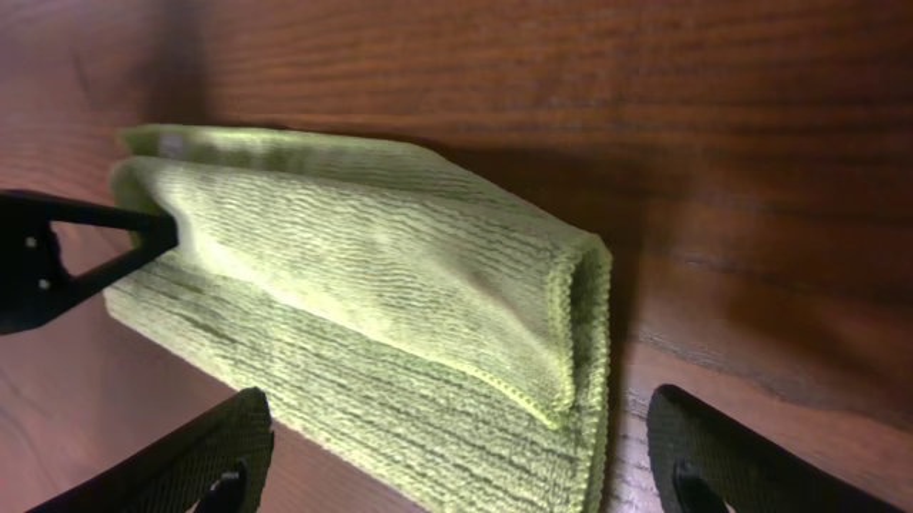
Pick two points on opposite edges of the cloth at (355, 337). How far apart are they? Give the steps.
Actual size ≈ 12.1 cm
Edges: (345, 458), (374, 140)
Size in pixels = √((374 − 345)² + (458 − 140)²) = 319 px
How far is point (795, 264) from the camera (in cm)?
10.4
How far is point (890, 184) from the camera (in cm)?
9.4
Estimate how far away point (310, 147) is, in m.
0.19
